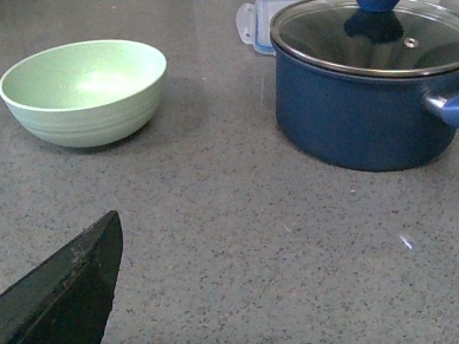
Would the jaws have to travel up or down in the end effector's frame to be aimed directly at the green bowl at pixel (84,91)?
down
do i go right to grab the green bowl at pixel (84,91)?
nope
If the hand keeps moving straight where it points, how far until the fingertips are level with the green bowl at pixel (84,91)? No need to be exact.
32cm
